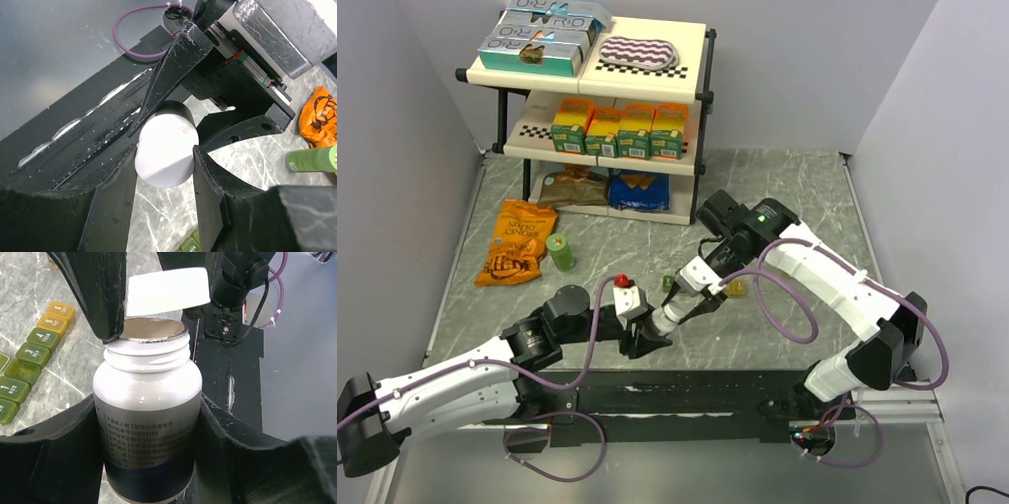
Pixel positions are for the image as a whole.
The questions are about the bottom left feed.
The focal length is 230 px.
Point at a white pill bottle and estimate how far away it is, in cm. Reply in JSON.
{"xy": [148, 394], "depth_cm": 8.5}
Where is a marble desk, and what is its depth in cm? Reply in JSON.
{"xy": [10, 270], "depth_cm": 43.3}
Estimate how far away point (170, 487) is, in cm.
10.5
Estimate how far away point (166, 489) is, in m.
0.104
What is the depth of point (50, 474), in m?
0.066
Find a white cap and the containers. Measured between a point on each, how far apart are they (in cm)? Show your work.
White cap: pixel (167, 291), depth ≈ 7.2 cm
Containers: pixel (28, 361), depth ≈ 32.3 cm
Difference across the image ≈ 19.2 cm
Depth difference = 32.3 − 7.2 = 25.1 cm
Distance = √(difference across the image² + depth difference²) = √(19.2² + 25.1²) = 31.6 cm
